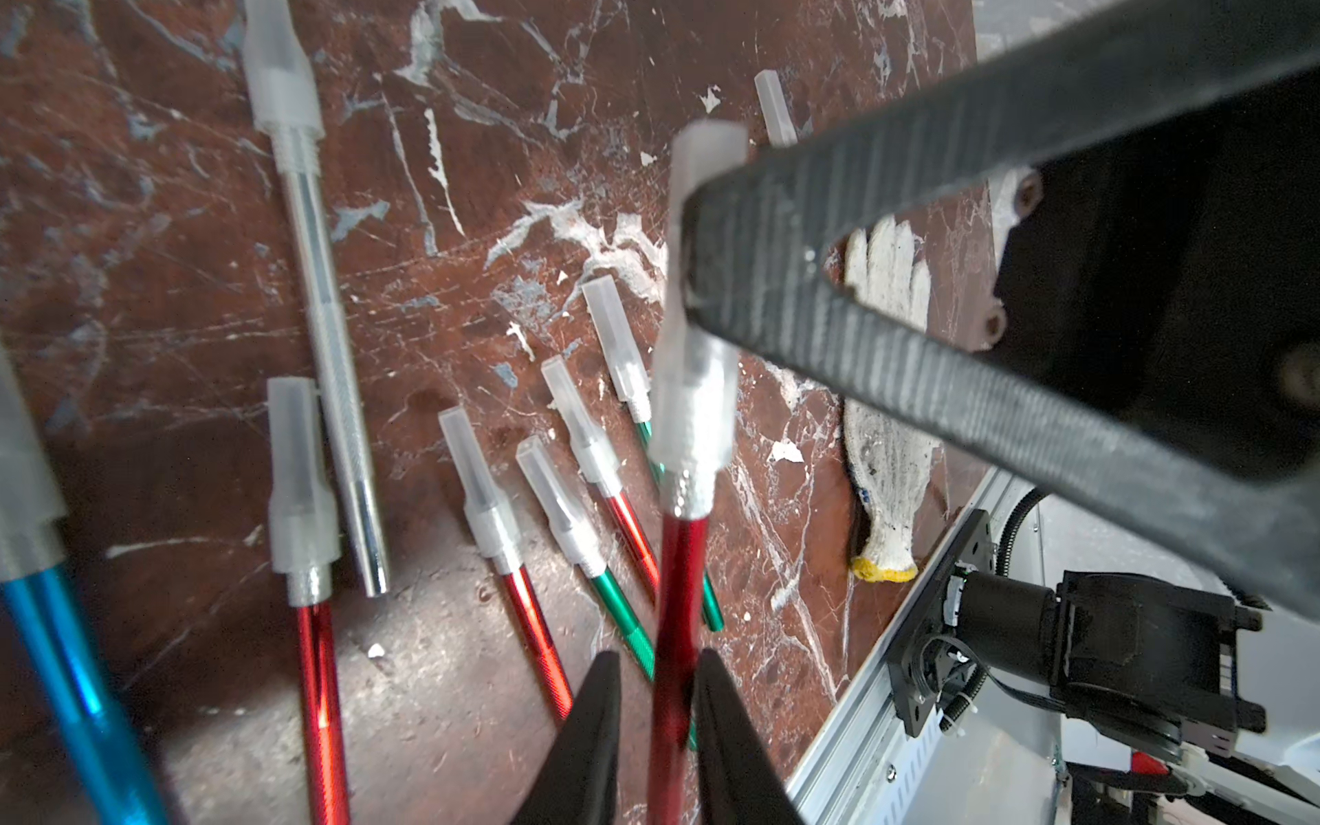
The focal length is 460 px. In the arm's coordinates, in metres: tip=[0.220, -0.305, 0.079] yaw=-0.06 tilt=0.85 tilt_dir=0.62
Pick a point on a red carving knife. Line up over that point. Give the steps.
Red carving knife: at (674, 606)
Going straight down, the gripper lands at: (528, 594)
Gap right in the picture ~ -0.012 m (measured parallel to the ground, though from here the point appears right of the landing spot)
Gap up in the picture ~ 0.020 m (measured parallel to the ground, though from here the point appears below the landing spot)
Picture right, in the arm's axes = (cos(yaw), sin(yaw)) = (cos(-0.06), sin(-0.06)) = (0.998, -0.060)
Picture up, in the arm's axes = (-sin(yaw), cos(yaw)) = (0.060, 0.998)
Move = gap right * picture right + gap up * picture up = -0.012 * (0.998, -0.060) + 0.020 * (0.060, 0.998) = (-0.011, 0.021) m
Target = tip + move = (0.220, -0.305) + (-0.011, 0.021) = (0.209, -0.284) m
Distance to move = sqrt((-0.011)**2 + 0.021**2) = 0.024 m
Lined up before the move (within 0.02 m)? 0.024 >= 0.02, so no
